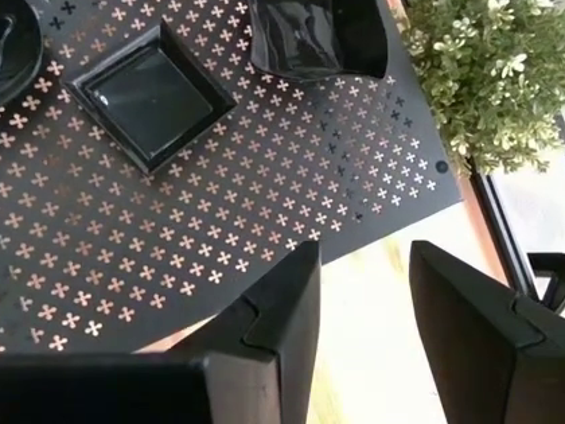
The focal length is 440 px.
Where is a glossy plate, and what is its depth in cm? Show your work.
Pixel: (319, 35)
Opposite edges: (251, 11), (377, 6)
Span in the image = √((377 − 251)² + (11 − 6)²) = 126 px
Physical span ≈ 8.0 cm
Depth = focal length × physical span ÷ span in the image = 440 × 8.0 ÷ 126 = 27.9 cm
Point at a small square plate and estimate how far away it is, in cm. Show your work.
Pixel: (149, 93)
Opposite edges: (114, 53), (190, 140)
Span in the image = √((190 − 114)² + (140 − 53)²) = 116 px
Physical span ≈ 5.9 cm
Depth = focal length × physical span ÷ span in the image = 440 × 5.9 ÷ 116 = 22.4 cm
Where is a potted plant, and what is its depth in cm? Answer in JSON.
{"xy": [502, 28], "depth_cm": 30.9}
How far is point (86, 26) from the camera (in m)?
0.24
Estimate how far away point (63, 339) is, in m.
0.21
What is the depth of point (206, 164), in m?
0.25
